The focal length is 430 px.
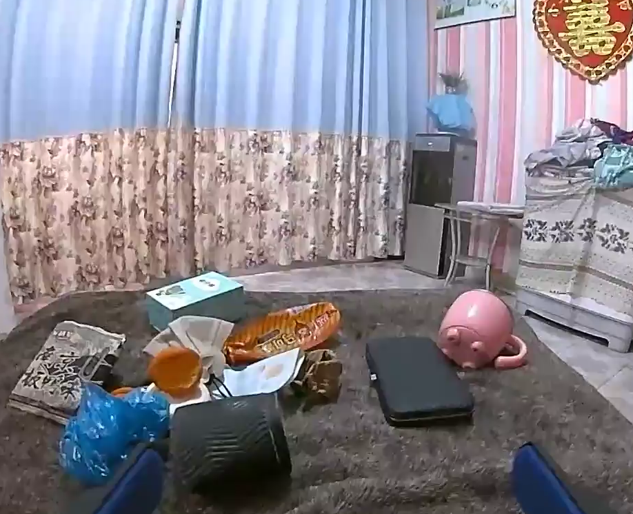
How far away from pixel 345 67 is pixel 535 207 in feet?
5.304

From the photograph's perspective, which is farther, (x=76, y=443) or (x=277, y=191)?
(x=277, y=191)

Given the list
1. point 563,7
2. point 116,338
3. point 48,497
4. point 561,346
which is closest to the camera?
point 48,497

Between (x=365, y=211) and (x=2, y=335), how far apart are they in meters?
2.487

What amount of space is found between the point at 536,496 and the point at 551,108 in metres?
2.902

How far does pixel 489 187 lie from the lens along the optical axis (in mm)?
2870

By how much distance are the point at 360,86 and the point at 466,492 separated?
2.998 metres

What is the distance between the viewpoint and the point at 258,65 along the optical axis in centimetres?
251.4

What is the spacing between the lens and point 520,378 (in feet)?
1.306

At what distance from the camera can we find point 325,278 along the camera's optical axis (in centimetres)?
277.2

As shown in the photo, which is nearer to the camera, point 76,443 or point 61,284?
point 76,443

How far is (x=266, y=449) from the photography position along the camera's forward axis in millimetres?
242

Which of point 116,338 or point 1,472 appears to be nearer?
point 1,472

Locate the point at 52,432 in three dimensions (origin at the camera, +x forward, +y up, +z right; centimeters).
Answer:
(29.6, -14.2, -23.3)

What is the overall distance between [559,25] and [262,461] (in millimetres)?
3038

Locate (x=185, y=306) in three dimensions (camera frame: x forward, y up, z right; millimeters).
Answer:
(484, -55, -154)

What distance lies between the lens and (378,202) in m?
3.150

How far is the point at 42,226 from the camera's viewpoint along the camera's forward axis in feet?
6.695

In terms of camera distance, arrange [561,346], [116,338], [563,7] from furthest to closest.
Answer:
[563,7] → [561,346] → [116,338]

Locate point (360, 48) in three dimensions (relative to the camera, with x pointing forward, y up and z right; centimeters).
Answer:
(283.4, 153.5, 30.3)

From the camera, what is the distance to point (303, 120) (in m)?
2.762

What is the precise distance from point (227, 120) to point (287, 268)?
108.9 cm

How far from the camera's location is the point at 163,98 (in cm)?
226.3
